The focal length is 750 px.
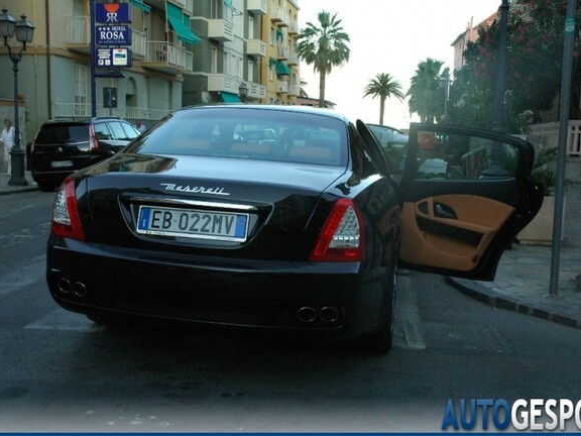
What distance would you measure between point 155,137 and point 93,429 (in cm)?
215

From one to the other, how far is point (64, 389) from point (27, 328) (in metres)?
1.35

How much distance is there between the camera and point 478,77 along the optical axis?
26.5 m

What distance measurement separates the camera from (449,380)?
4196 mm

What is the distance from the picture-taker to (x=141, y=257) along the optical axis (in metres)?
3.74

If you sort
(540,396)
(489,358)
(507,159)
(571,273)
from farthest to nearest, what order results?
(507,159), (571,273), (489,358), (540,396)

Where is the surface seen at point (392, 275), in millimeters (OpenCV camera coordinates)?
(611, 340, 4468)

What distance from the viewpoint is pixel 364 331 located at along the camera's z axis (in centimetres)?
391

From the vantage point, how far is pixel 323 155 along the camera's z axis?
4.56 metres

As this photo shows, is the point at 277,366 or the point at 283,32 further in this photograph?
the point at 283,32

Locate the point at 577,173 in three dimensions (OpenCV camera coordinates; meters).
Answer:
(7.77, -1.22, 20.29)

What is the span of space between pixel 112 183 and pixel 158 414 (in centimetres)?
122

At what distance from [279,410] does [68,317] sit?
7.57ft

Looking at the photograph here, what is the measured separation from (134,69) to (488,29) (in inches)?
664

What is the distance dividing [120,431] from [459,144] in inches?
529

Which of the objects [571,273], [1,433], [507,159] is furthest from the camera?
[507,159]

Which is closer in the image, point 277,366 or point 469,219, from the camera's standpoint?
point 277,366

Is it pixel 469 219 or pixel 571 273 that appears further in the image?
pixel 571 273

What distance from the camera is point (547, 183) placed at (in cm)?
984

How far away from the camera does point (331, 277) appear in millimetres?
3669

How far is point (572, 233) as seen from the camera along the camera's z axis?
432 inches

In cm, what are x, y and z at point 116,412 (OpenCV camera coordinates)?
(-82, 91, 350)

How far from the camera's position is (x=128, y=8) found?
27078 millimetres
